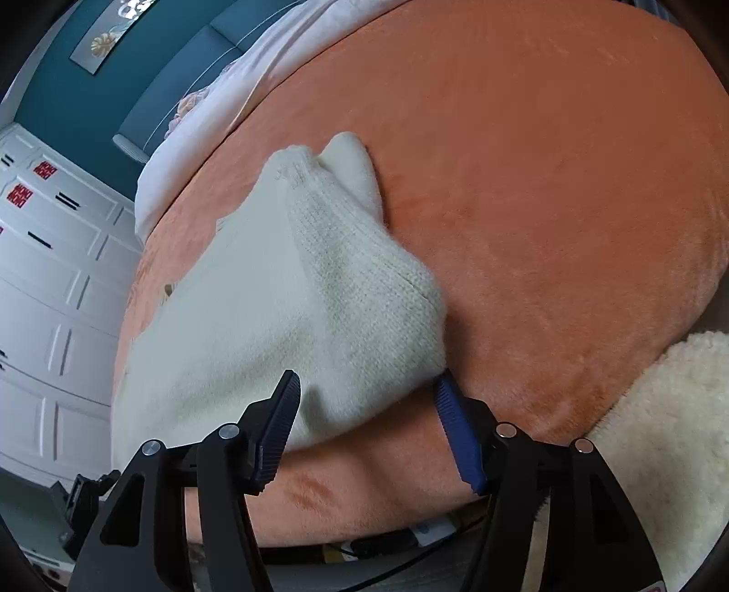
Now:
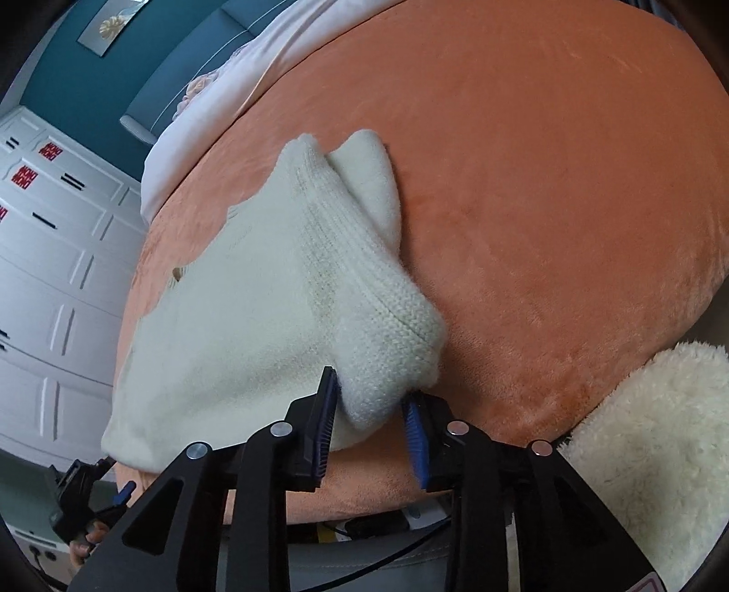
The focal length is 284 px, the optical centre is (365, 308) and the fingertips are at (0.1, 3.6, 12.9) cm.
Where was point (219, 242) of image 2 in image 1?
[209, 254]
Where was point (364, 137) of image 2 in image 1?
[345, 138]
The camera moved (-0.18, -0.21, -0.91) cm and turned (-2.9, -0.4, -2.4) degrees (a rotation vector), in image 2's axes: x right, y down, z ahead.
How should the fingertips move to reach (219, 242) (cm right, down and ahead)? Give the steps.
Same point in image 1: (209, 254)
Lens distortion: too large to triangulate
Depth by eye ≈ 26.7 cm
Right of the camera ≈ -15.5 cm
Down from the camera ≈ -7.0 cm
From the fingertips = (right, down, depth) - fingertips = (-15.5, -7.0, 26.7) - (0.1, 3.6, 12.9) = (-15.6, -10.6, 13.8) cm
Between the fingers? no
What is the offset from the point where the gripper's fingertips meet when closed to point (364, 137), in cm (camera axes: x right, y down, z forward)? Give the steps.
Same point in image 1: (345, 138)
Lens distortion: too large to triangulate
Depth by eye ≈ 19.5 cm
Right of the camera ≈ -0.1 cm
Down from the camera ≈ -13.6 cm
From the fingertips = (right, down, depth) - fingertips = (-0.1, -13.6, 19.5) - (0.1, 3.6, 12.9) = (-0.2, -17.2, 6.6) cm
Between the fingers? no
